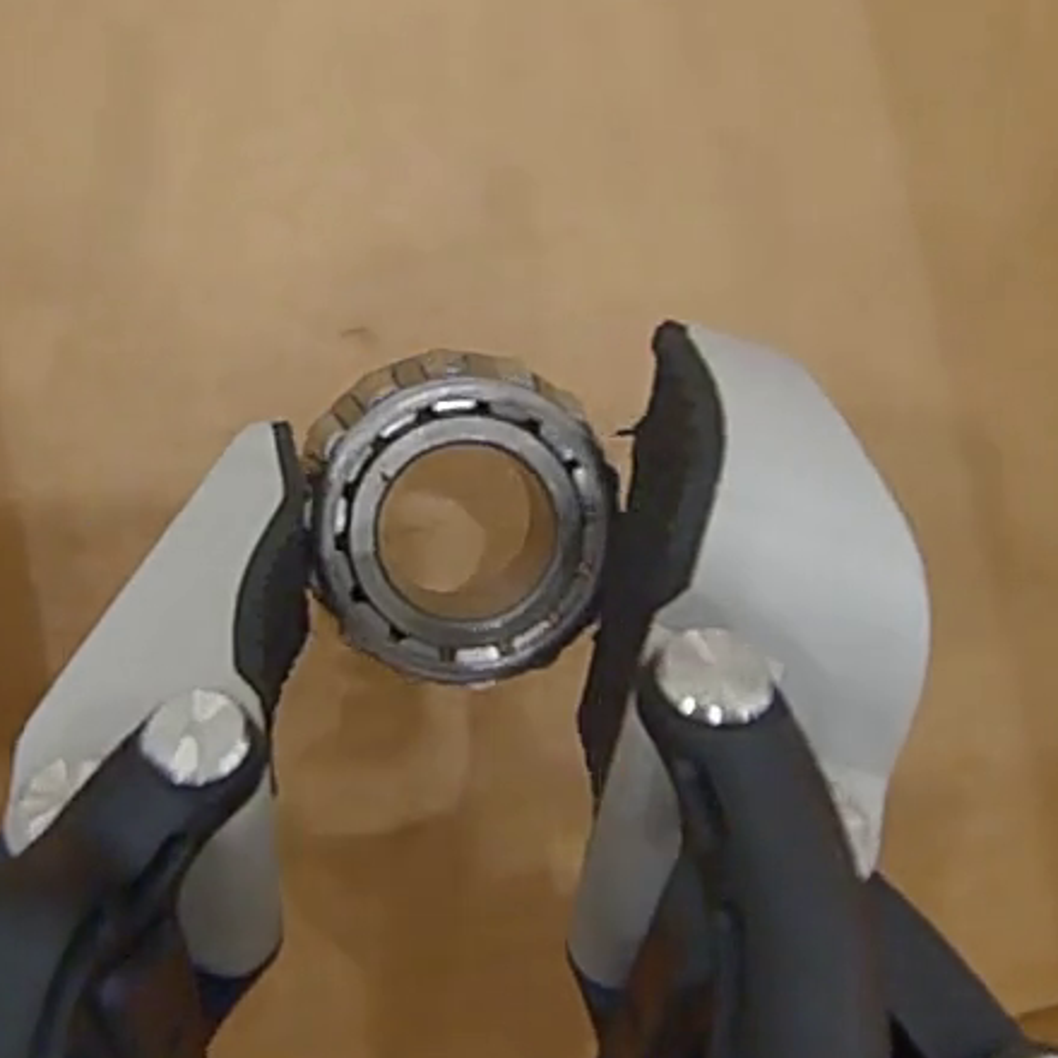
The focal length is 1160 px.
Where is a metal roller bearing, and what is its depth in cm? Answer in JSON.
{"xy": [484, 443], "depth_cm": 12.6}
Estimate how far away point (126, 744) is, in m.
0.087
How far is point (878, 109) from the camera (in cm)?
17.1
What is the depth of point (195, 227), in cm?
17.2
